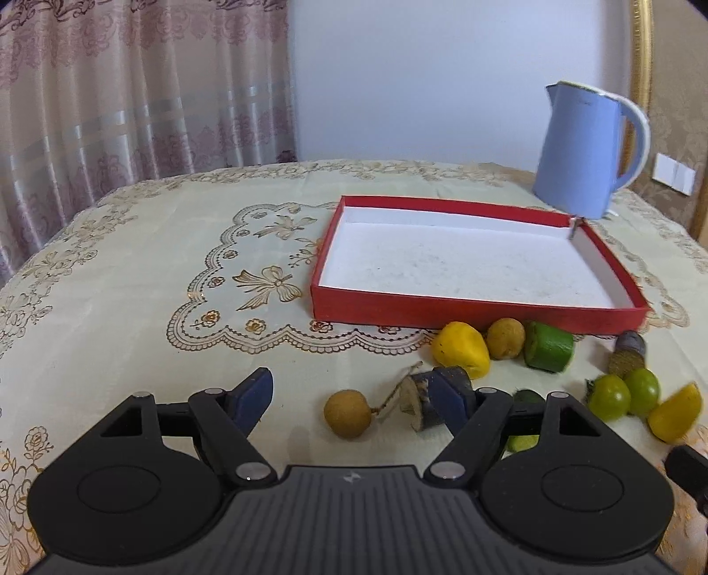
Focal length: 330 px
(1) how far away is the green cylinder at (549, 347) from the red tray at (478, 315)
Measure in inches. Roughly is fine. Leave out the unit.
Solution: 2
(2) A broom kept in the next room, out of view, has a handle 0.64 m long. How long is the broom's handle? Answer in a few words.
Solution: 0.64 m
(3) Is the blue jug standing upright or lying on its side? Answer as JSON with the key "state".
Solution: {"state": "upright"}
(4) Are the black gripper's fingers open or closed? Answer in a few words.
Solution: The gripper is open.
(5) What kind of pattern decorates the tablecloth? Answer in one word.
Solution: Floral
